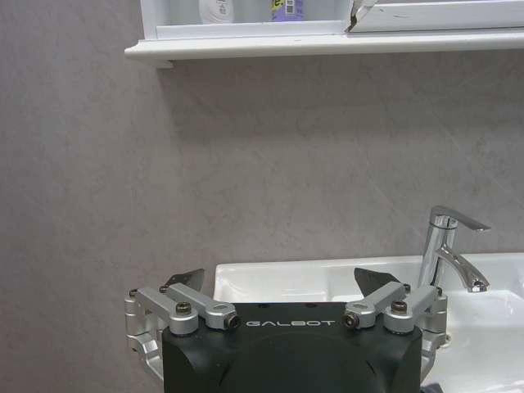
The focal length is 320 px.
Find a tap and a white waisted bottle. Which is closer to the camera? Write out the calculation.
Tap: at (444, 219), depth: about 52.3 cm
White waisted bottle: at (215, 14), depth: about 43.6 cm
Depths: 43.6 < 52.3
Closer: white waisted bottle
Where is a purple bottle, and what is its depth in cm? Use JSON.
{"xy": [288, 14], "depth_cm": 43.6}
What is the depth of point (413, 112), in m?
0.564
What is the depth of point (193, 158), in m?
0.581
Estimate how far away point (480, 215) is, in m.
0.624
